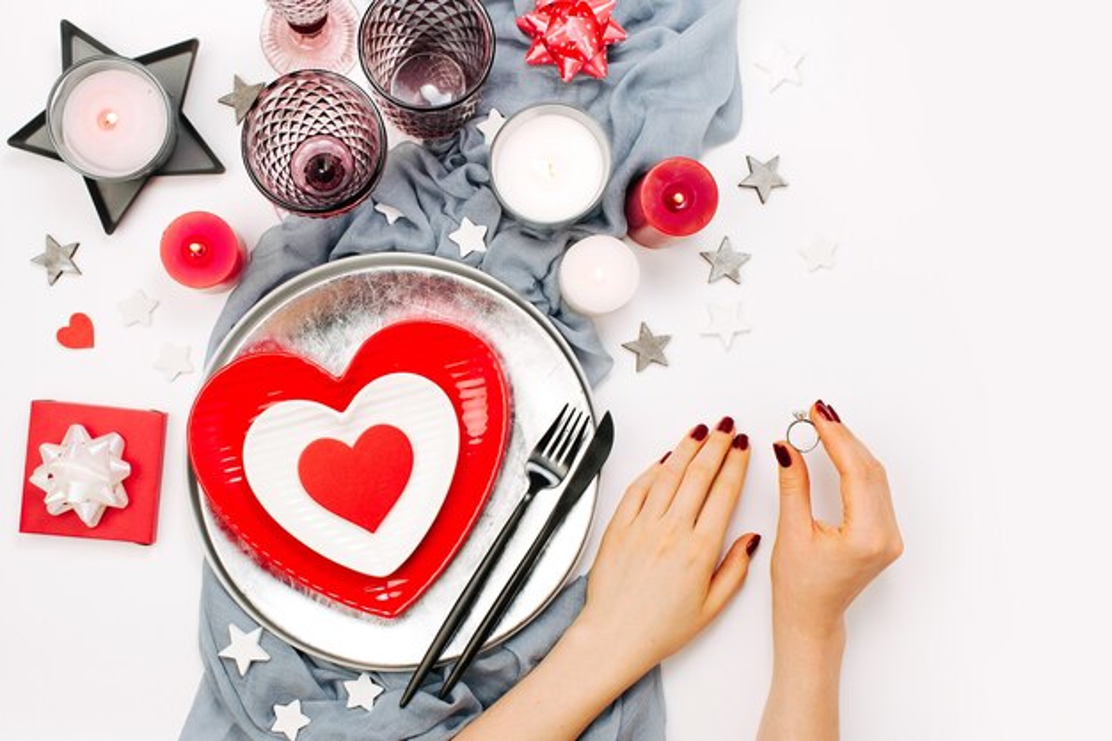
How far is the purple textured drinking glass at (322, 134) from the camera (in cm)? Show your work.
Edges: (313, 69), (313, 217)
Physical size ≈ 11.1 cm
Apparent size = 217 - 69 = 148 px
Focal length ≈ 970 px
Depth = focal length × physical size / apparent size = 970 × 11.1 / 148 = 72.8 cm
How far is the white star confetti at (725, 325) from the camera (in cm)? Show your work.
Edges: (701, 331), (750, 331)
Physical size ≈ 4.0 cm
Apparent size = 750 - 701 = 49 px
Depth = focal length × physical size / apparent size = 970 × 4.0 / 49 = 79.2 cm
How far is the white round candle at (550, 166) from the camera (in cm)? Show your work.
Edges: (550, 104), (550, 228)
Physical size ≈ 9.5 cm
Apparent size = 228 - 104 = 124 px
Depth = focal length × physical size / apparent size = 970 × 9.5 / 124 = 74.3 cm
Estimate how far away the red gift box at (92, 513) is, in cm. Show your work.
Edges: (24, 464), (162, 478)
Physical size ≈ 10.9 cm
Apparent size = √((162 - 24)² + (478 - 464)²) = 139 px
Depth = focal length × physical size / apparent size = 970 × 10.9 / 139 = 76.1 cm
